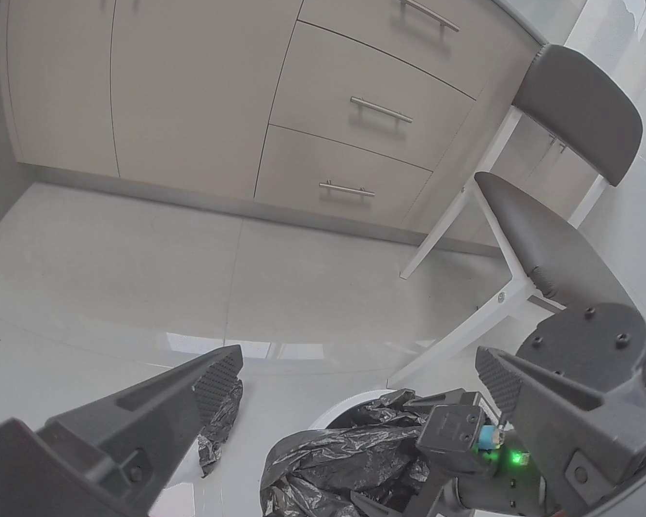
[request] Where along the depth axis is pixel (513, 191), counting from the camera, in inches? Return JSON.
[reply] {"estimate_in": 16.6}
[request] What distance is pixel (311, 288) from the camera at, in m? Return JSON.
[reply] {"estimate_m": 0.677}
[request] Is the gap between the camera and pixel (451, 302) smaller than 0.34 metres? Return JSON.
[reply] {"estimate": false}
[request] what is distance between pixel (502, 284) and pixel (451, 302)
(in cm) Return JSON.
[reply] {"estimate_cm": 40.3}
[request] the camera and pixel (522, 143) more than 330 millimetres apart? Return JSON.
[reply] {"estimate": true}
